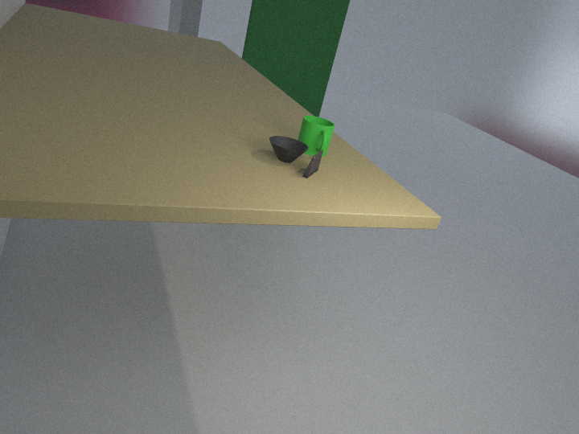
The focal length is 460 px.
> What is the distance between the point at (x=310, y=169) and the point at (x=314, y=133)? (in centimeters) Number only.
15.0
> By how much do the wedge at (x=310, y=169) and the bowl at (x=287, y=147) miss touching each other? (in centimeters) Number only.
2.9
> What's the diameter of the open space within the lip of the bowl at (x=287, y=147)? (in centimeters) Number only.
8.2
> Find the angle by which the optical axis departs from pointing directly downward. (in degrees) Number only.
64
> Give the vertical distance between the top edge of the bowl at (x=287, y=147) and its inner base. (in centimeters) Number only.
3.0
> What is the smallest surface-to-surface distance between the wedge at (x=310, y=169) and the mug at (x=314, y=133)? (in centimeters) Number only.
6.5
